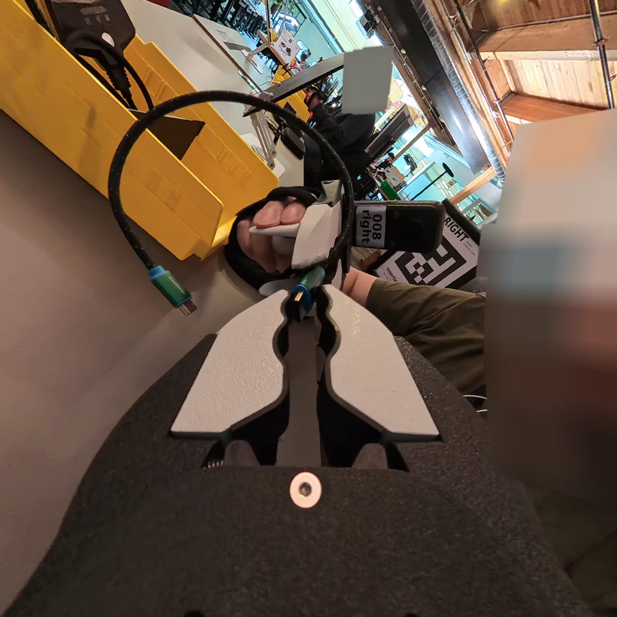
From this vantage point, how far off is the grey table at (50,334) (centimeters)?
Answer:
Roughly 18.6 cm
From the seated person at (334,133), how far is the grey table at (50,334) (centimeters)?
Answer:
Roughly 201.1 cm
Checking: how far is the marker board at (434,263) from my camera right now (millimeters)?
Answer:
Roughly 744 mm
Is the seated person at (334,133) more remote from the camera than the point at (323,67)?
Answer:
Yes
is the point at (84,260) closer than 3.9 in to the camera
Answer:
No
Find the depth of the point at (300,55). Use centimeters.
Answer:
Roughly 386.3 cm
